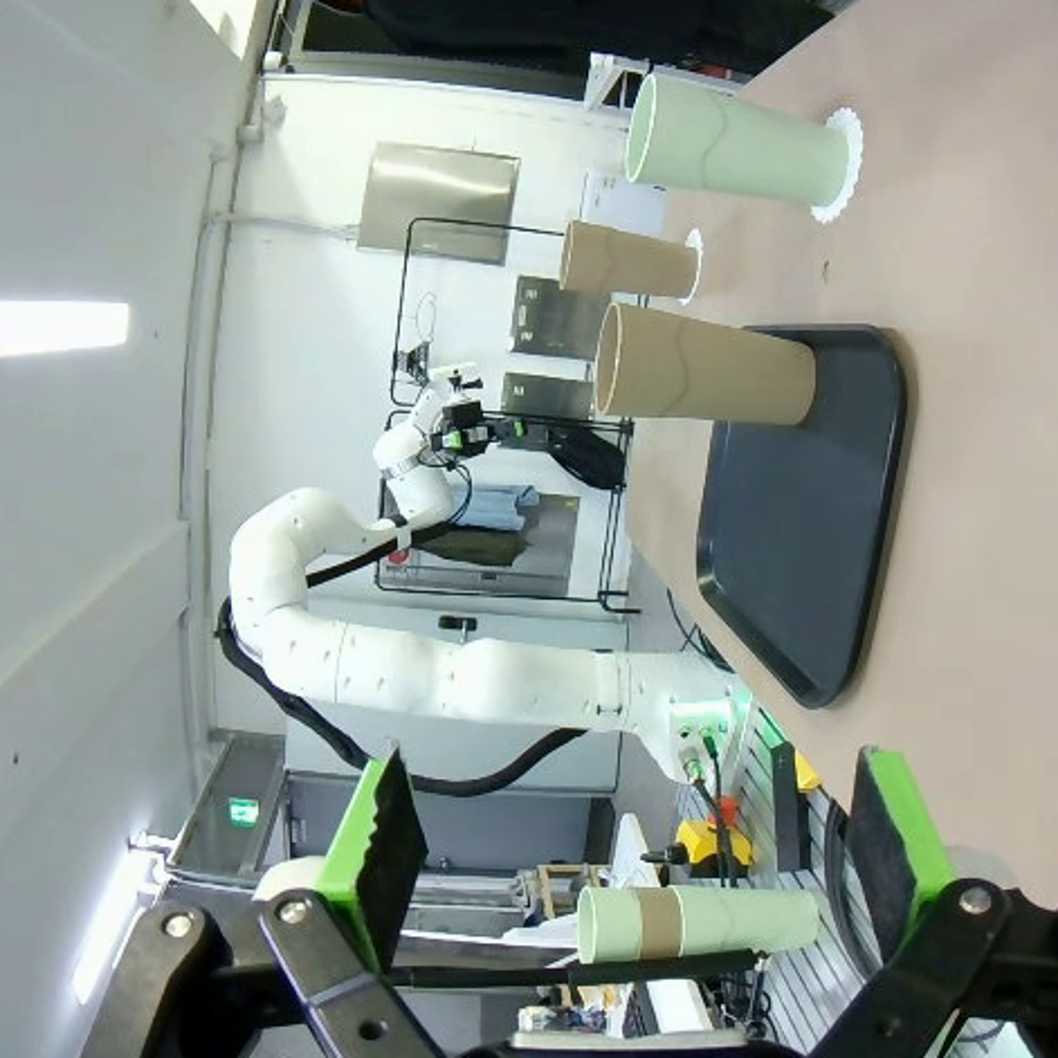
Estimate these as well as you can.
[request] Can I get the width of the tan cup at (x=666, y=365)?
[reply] Maybe 0.07 m.
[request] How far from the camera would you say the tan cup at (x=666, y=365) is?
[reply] 0.56 m, roughly.
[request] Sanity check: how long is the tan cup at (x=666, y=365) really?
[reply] I'd guess 0.17 m.
